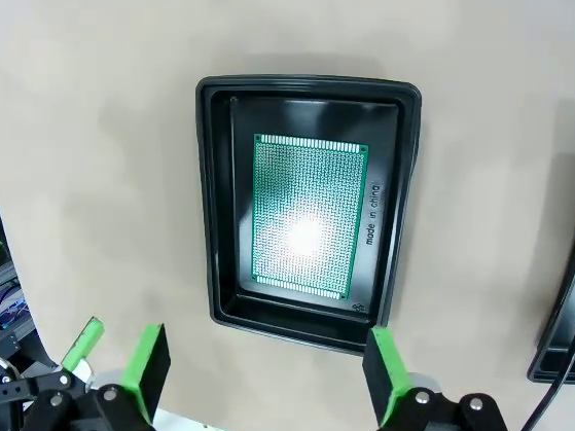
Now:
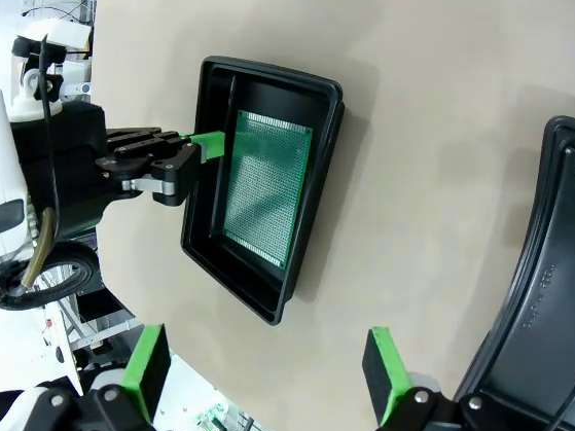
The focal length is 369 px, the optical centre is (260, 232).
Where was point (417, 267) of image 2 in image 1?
[479, 271]
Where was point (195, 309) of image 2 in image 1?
[203, 367]
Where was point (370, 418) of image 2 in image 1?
hidden
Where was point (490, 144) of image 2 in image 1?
[537, 154]
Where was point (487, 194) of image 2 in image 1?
[536, 197]
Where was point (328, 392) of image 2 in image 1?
hidden
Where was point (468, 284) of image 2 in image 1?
[523, 273]
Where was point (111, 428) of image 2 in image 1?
on the gripper
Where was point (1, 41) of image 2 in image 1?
out of view
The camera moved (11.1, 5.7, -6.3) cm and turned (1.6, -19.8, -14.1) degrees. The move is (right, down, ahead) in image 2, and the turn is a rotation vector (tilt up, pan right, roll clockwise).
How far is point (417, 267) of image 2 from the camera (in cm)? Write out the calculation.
In image 1: (479, 271)
Lens distortion: too large to triangulate
Depth by eye ≈ 23.0 cm
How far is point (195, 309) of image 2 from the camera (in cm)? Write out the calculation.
In image 1: (203, 367)
Lens distortion: too large to triangulate
Depth by eye ≈ 43.1 cm
